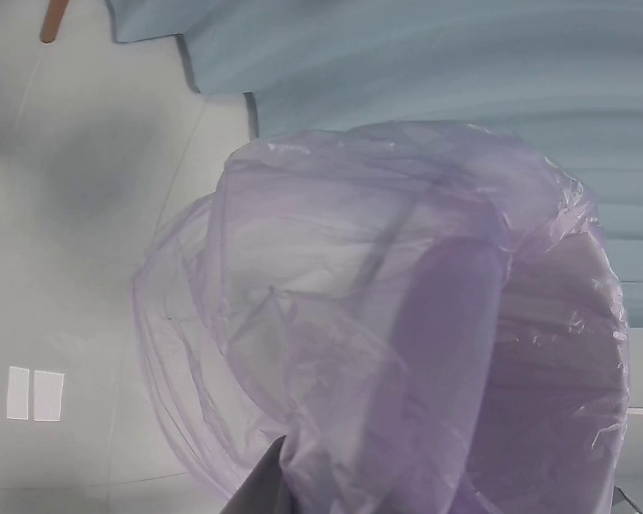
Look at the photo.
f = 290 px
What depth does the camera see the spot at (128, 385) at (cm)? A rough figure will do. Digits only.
39
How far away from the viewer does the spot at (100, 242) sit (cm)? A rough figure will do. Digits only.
38
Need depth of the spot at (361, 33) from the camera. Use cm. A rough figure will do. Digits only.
39
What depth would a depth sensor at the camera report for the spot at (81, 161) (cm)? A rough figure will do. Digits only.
35
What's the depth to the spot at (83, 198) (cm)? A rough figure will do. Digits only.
36
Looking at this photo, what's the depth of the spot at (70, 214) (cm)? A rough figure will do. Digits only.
34
